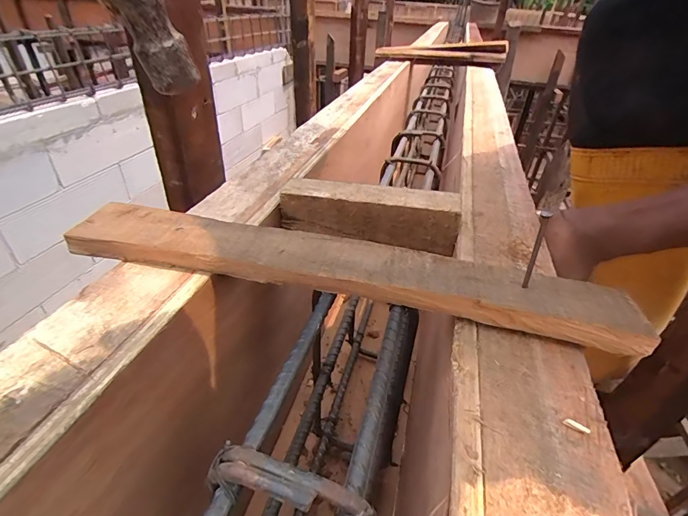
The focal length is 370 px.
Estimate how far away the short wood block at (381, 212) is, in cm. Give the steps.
Edges: (280, 195), (459, 226)
Actual span ≈ 15.6 cm
Apparent span = √((459 - 280)² + (226 - 195)²) = 182 px
Depth = focal length · actual span / apparent span = 370 · 15.6 / 182 = 31.7 cm
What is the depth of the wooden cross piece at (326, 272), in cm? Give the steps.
Edges: (78, 223), (656, 332)
Actual span ≈ 36.5 cm
Apparent span = √((656 - 78)² + (332 - 223)²) = 588 px
Depth = focal length · actual span / apparent span = 370 · 36.5 / 588 = 23.0 cm
